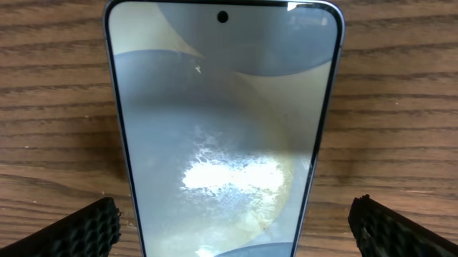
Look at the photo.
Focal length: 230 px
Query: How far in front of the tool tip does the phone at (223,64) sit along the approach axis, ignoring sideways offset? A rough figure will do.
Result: 8 millimetres
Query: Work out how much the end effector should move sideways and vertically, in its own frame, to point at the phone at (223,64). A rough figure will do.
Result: left 1 millimetre, then up 57 millimetres
